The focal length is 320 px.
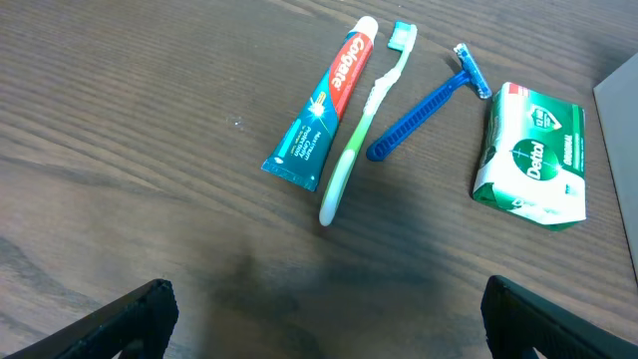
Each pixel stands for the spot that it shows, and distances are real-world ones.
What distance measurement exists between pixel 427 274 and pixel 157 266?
14.5 cm

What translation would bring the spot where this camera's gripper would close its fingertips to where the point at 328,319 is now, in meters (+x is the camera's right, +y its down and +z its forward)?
(0.005, 0.037, 0.070)

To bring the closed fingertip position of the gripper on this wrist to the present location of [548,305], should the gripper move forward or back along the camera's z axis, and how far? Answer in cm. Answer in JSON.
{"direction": "back", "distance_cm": 2.3}

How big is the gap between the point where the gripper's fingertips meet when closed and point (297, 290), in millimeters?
79

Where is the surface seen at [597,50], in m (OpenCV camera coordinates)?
(0.243, -0.114, 0.282)

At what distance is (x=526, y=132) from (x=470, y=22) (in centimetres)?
14.0

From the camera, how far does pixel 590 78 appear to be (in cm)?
26.5

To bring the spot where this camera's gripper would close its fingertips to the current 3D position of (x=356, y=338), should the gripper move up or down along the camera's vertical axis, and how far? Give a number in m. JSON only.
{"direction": "down", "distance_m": 0.046}

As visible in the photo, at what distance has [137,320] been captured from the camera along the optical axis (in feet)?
0.25

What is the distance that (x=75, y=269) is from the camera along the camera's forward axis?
164 millimetres

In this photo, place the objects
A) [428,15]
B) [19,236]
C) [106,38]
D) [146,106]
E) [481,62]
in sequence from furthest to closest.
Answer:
[428,15] > [481,62] > [106,38] > [146,106] > [19,236]

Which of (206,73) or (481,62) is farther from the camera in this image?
(481,62)

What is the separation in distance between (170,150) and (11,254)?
94 mm

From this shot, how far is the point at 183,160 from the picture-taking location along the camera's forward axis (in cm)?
19.7

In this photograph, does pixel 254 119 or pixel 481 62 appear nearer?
pixel 254 119

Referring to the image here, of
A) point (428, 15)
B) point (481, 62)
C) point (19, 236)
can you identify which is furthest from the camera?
point (428, 15)

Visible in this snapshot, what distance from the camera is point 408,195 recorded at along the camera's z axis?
200mm

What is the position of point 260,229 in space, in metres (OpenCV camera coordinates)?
(-0.034, 0.028, 0.182)

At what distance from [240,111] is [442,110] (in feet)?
0.47

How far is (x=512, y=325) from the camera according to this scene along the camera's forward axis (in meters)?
0.07

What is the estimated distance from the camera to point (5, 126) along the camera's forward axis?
0.20 metres

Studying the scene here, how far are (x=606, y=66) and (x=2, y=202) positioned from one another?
44.3 cm

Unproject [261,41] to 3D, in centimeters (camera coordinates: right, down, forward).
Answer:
(-4.6, -10.7, 24.8)

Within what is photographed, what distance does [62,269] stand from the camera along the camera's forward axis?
0.16m

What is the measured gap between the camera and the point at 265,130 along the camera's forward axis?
21.2cm

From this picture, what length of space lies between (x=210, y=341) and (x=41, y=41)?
0.24 m

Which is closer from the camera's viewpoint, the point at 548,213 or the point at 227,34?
the point at 548,213
